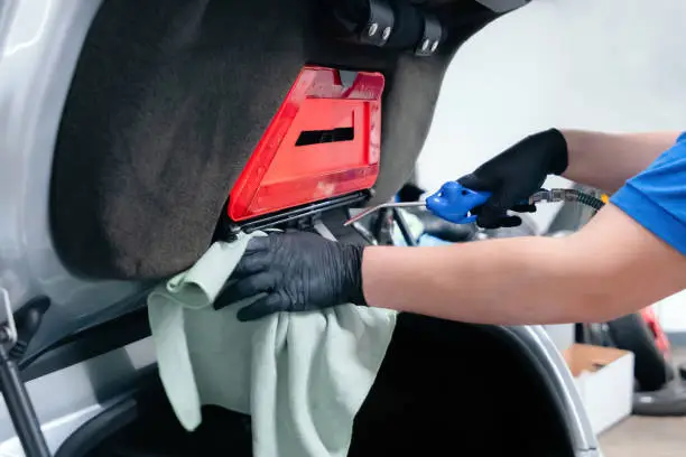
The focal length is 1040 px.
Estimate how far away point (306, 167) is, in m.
1.166
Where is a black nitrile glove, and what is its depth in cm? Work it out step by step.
Pixel: (295, 274)
Endpoints: (222, 294), (361, 267)
Apparent span = sqrt((361 - 222)^2 + (294 - 267)^2) = 142 px
Real span ≈ 14.9 cm
Depth = focal length * real span / apparent span = 1040 * 14.9 / 142 = 109.1 cm
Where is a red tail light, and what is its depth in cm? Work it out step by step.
Pixel: (314, 145)
Endpoints: (237, 221), (382, 77)
Apparent span = sqrt((382 - 237)^2 + (221 - 77)^2) = 204 px
Real span ≈ 23.0 cm
Depth = focal length * real span / apparent span = 1040 * 23.0 / 204 = 117.3 cm
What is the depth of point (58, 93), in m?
0.902
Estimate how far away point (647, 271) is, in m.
1.035
